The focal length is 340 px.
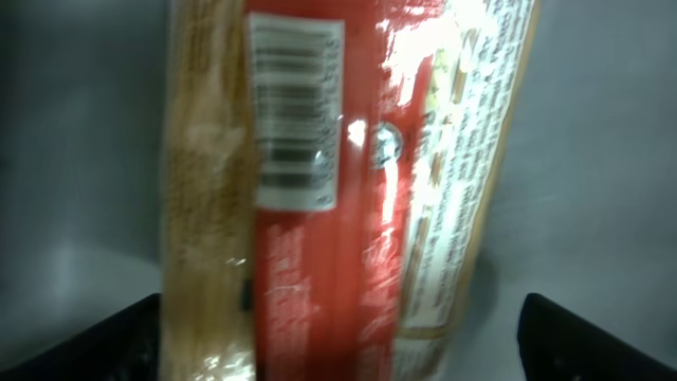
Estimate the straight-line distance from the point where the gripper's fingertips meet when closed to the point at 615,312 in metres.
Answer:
0.124

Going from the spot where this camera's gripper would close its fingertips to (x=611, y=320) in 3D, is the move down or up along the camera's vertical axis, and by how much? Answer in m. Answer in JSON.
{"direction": "down", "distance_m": 0.020}

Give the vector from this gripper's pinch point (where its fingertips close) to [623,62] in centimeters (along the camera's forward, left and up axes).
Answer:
(2.6, -10.2, 7.9)

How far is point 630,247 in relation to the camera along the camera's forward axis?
13.5 cm

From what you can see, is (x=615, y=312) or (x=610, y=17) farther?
(x=615, y=312)

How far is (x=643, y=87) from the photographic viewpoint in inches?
4.84

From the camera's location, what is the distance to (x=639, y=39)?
0.120 m

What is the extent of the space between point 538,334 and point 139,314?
0.091 metres

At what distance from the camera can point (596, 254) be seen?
13.5 centimetres

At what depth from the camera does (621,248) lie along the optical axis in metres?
0.135

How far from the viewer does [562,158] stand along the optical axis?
0.127 metres

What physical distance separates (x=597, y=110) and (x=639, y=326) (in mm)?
92

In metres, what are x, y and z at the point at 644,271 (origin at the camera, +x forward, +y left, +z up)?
(0.137, -0.122, -0.032)

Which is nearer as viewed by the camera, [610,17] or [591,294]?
[610,17]

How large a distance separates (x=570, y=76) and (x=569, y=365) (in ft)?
0.331

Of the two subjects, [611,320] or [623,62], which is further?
[611,320]

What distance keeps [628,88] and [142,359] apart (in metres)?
0.175

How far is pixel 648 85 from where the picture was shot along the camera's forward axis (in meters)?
0.123

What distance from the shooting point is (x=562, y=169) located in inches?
5.03

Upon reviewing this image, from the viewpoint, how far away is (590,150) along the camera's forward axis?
127mm

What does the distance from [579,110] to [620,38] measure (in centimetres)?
2.7

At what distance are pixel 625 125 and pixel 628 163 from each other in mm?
15

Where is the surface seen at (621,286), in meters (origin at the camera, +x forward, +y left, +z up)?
(0.138, -0.114, -0.038)

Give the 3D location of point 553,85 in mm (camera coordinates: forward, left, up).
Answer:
(122, -76, 38)
